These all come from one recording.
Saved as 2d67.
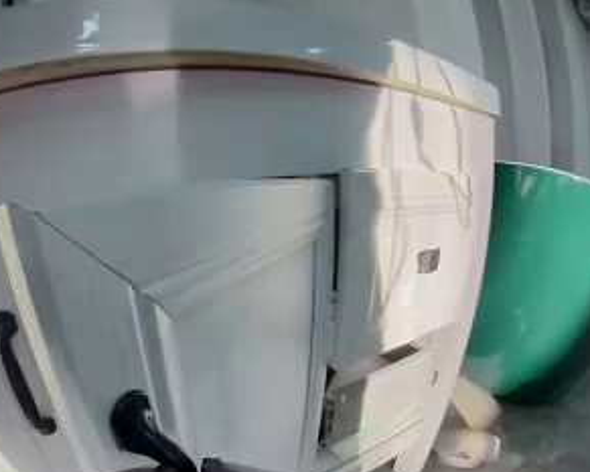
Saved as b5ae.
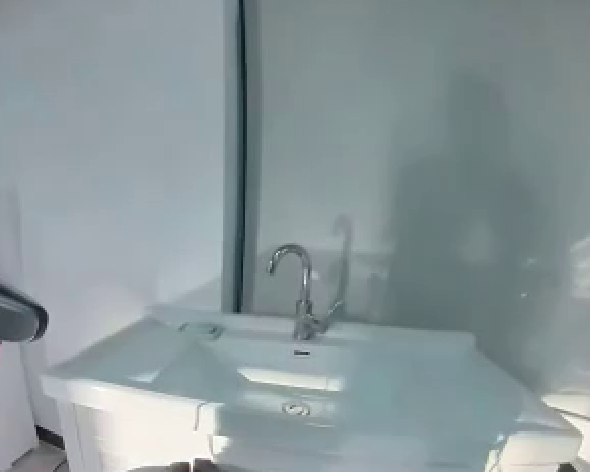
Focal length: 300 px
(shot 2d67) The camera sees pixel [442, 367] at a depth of 53.4 centimeters.
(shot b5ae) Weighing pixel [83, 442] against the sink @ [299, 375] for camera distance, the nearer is pixel [83, 442].
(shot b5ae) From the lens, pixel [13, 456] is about 72.0 centimeters away.
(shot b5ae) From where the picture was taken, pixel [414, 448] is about 39.5 centimeters away.
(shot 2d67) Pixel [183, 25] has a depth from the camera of 19.9 centimeters.
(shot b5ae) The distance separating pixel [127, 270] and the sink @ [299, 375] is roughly 63.5 centimeters.
